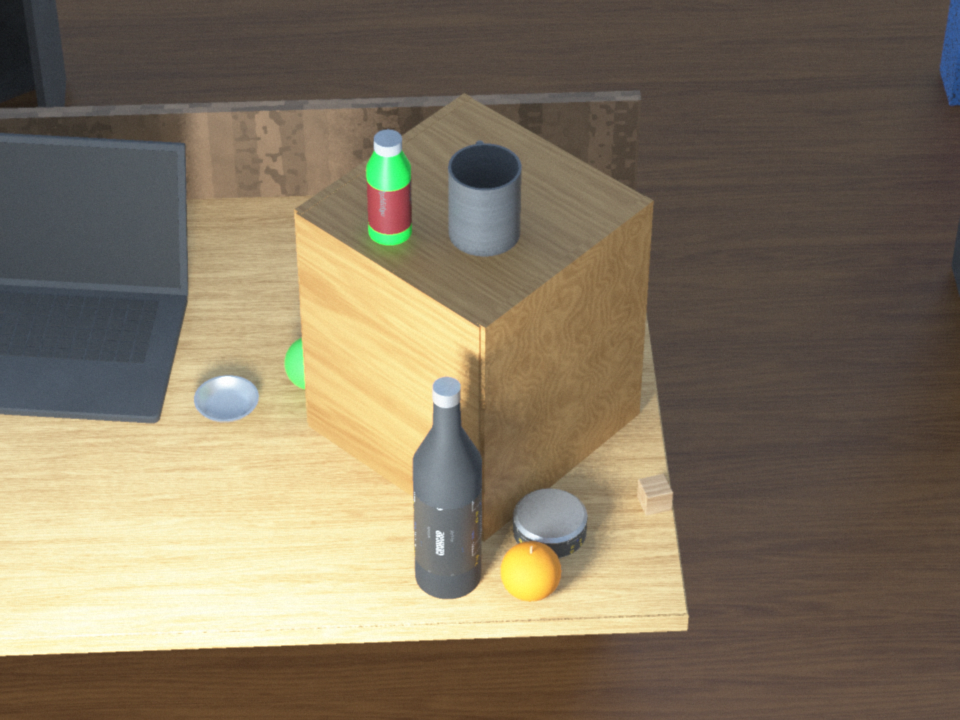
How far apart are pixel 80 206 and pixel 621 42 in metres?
2.010

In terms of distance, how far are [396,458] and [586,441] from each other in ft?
0.751

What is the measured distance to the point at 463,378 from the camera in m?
2.848

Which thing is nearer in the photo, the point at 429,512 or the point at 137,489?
the point at 429,512

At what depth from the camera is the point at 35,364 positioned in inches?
126.00

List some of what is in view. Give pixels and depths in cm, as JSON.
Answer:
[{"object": "bowl", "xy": [226, 398], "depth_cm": 317.0}, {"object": "mug", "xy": [484, 199], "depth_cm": 279.9}]

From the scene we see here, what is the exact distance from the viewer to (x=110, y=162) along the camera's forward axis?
322.1cm

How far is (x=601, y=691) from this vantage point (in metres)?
3.908

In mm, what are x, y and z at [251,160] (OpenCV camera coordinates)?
(-298, -260, 3402)

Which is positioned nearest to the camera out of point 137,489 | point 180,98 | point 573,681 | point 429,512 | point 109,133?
point 429,512

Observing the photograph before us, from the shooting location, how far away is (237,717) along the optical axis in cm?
387.1

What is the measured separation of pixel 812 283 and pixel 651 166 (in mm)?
414

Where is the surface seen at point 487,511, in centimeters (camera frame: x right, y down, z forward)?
(0.9, 17.3, 297.9)

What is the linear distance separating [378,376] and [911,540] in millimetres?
1433

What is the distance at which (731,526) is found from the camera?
13.611ft

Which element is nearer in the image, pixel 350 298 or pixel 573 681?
pixel 350 298

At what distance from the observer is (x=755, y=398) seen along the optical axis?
435.6cm

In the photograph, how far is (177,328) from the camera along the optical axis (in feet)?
10.654
